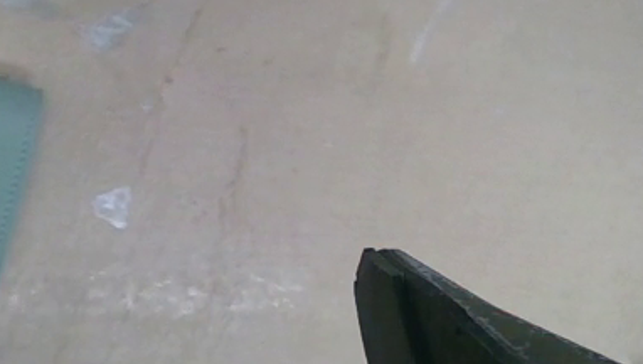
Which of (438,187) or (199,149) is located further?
(438,187)

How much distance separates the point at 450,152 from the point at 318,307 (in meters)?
0.10

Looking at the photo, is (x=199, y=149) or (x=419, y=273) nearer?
(x=419, y=273)

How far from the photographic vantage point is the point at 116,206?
0.29 m

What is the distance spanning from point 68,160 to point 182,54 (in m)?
0.06

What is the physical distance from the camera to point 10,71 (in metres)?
0.25

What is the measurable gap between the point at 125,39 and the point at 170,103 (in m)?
0.03

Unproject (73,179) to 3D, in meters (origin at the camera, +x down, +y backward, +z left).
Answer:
(-0.001, -0.274, 0.098)

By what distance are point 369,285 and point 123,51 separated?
16.7 centimetres

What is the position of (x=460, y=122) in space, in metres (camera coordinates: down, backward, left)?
(-0.029, -0.358, -0.063)

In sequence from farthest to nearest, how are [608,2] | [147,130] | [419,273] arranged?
[608,2] > [147,130] > [419,273]

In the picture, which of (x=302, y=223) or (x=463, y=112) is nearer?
(x=302, y=223)

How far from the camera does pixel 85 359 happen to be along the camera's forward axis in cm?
29.5

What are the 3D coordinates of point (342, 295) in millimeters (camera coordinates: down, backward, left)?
(53, -350, -8)

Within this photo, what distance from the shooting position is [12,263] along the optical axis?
27.1 centimetres

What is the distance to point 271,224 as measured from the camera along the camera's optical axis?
12.71 inches

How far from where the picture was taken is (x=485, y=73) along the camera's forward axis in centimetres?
35.9

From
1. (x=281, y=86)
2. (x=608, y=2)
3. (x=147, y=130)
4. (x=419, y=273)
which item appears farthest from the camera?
(x=608, y=2)

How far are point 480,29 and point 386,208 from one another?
0.308 ft

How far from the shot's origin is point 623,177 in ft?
1.38

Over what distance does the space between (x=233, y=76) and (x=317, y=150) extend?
0.05 m

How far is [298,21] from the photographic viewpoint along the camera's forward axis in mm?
306

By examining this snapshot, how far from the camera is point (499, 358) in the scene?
0.306 ft
